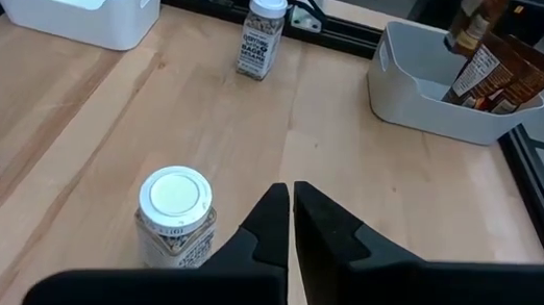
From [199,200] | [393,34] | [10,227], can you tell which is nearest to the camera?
[199,200]

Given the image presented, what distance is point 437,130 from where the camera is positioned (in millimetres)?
464

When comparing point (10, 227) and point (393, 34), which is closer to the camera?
point (10, 227)

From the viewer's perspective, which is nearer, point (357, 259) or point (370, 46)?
point (357, 259)

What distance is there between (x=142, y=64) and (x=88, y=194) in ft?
0.66

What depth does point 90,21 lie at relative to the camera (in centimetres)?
40.5

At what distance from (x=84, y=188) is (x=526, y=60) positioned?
0.52 metres

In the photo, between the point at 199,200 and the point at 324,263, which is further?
the point at 199,200

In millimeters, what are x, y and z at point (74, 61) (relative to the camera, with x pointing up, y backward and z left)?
(115, -408, 250)

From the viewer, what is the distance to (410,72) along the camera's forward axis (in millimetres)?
544

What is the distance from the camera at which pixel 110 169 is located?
0.33 metres

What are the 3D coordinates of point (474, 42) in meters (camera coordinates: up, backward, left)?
(0.131, -0.403, -0.238)

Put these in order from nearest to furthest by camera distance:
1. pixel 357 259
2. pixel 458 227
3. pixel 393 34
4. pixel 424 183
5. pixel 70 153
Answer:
pixel 357 259 → pixel 70 153 → pixel 458 227 → pixel 424 183 → pixel 393 34

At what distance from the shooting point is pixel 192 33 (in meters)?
0.50

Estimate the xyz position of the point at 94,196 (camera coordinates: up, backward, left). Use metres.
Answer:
(-0.041, -0.305, 0.165)

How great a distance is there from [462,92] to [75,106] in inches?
19.20

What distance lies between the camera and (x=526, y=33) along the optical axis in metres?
2.05

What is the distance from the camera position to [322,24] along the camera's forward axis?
561 millimetres

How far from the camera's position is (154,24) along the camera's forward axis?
0.50 m

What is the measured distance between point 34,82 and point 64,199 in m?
0.17

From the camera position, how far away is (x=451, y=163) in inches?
17.42

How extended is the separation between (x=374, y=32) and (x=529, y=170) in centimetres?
30.4

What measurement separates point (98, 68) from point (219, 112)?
166 mm
